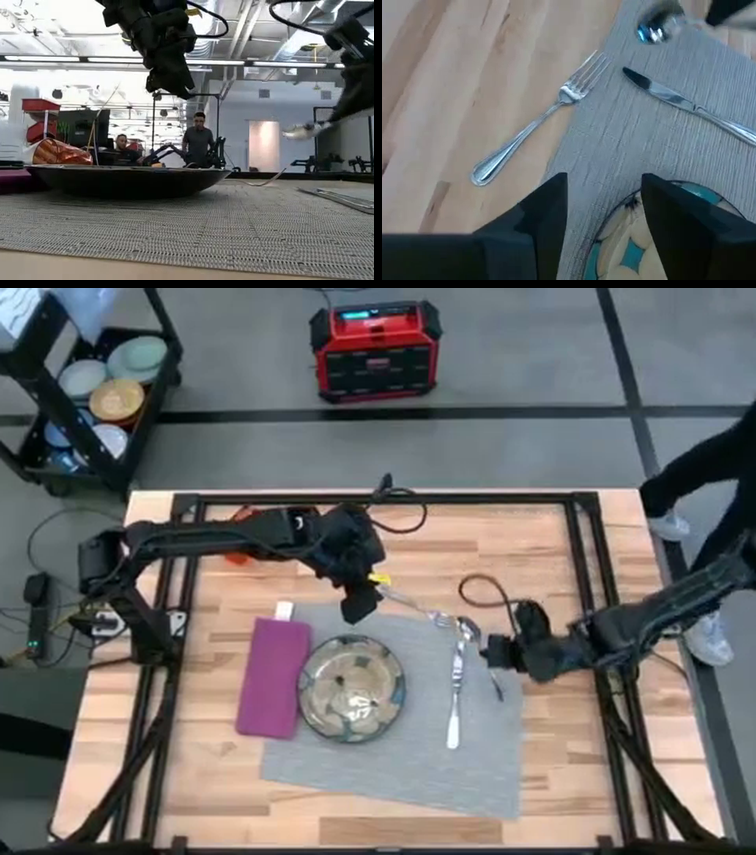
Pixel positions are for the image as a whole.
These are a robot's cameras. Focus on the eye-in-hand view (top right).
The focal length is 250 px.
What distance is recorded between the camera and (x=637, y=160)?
0.290 metres

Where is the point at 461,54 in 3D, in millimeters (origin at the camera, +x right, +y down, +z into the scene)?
(-116, -92, 281)

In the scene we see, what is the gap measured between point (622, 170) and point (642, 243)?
0.079m

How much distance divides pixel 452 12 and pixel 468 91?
0.098 metres

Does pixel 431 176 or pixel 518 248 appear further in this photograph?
pixel 431 176

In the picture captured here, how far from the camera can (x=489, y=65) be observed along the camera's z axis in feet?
0.933

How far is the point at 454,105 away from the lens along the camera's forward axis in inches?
10.43

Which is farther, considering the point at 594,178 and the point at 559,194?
the point at 594,178

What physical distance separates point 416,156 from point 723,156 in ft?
1.156

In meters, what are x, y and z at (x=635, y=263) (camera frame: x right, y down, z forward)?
(0.068, 0.127, 0.251)

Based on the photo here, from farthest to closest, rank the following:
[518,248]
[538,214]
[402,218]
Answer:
1. [402,218]
2. [538,214]
3. [518,248]

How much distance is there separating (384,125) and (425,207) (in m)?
0.088

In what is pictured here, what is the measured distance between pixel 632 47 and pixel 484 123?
211 mm

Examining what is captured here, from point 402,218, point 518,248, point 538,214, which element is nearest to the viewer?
point 518,248

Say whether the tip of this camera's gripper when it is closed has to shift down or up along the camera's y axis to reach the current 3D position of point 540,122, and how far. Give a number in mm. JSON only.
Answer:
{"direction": "up", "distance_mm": 39}

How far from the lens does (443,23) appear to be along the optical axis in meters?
0.286

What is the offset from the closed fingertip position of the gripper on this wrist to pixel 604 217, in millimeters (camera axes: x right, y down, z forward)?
(21, 63, 157)

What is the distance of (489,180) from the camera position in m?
0.253

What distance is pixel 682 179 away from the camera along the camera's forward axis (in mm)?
295

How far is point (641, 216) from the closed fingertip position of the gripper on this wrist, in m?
0.171

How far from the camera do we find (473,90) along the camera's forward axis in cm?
27.3

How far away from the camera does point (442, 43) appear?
280 mm

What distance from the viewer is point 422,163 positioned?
0.245 metres

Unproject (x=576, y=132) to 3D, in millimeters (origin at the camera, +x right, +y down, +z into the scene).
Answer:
(9, -9, 284)

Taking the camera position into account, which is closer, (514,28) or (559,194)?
(559,194)

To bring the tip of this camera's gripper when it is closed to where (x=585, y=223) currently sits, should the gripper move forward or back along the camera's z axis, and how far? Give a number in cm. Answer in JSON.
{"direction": "forward", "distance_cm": 15.2}

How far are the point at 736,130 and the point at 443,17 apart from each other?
389 mm
